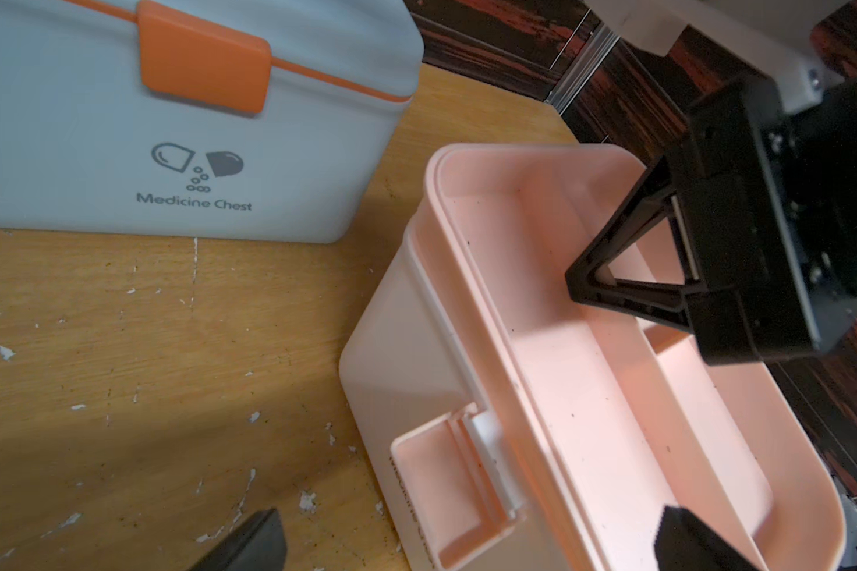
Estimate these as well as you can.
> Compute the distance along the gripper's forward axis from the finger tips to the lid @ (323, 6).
Approximately 0.154m
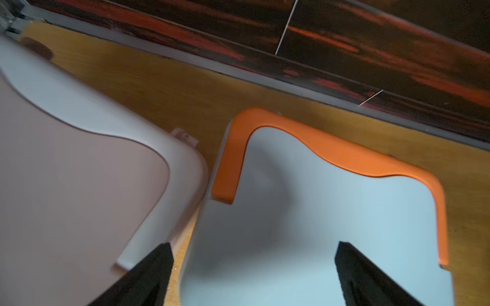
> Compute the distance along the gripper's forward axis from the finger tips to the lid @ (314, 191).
Approximately 0.042m
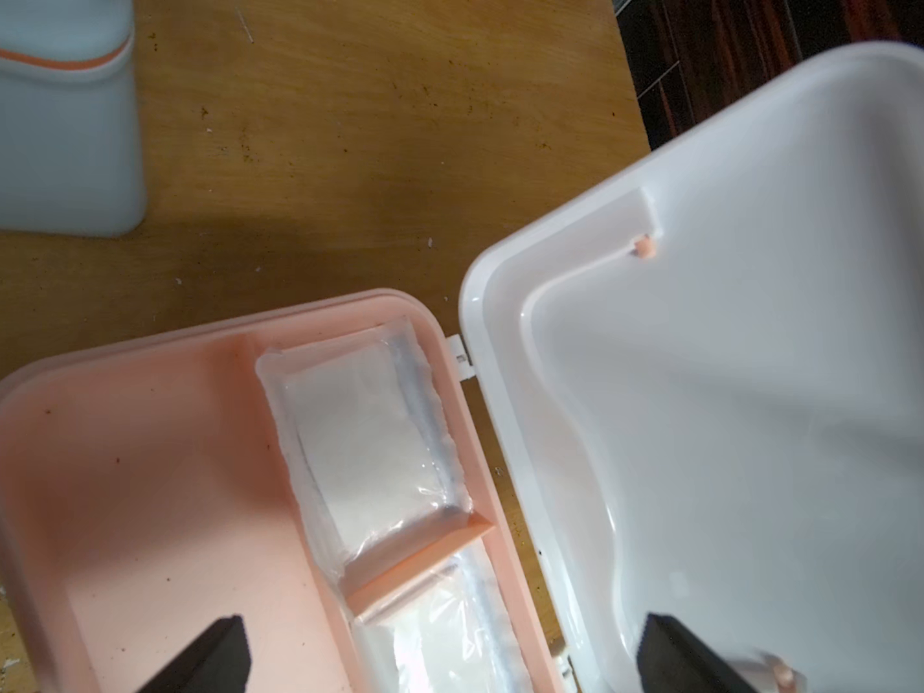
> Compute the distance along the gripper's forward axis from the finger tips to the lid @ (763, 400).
Approximately 0.070m
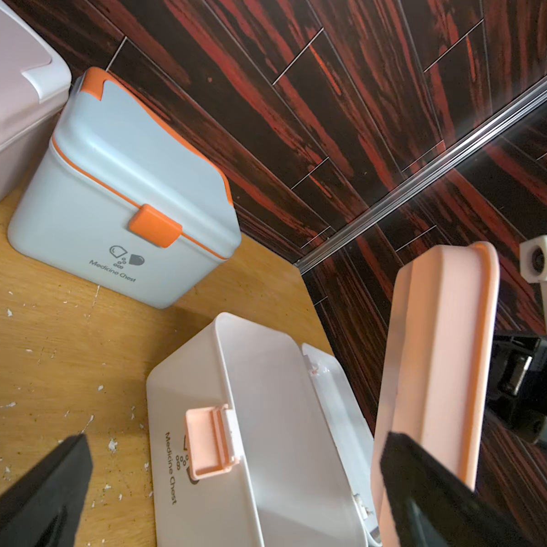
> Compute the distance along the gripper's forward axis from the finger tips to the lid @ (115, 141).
Approximately 0.233m
